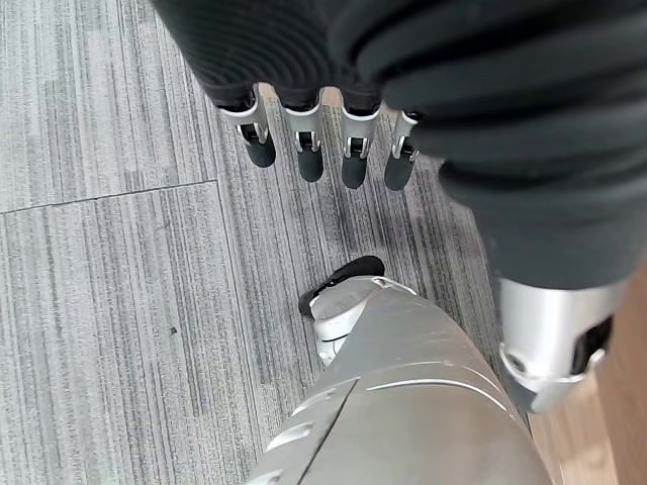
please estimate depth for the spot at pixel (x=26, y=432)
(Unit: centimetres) The depth is 54.5 centimetres.
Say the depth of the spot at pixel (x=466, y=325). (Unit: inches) Somewhere near 24.8 inches.
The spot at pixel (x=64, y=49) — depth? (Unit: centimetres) It's about 63.3 centimetres away.
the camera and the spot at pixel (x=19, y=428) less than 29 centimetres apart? Nope.
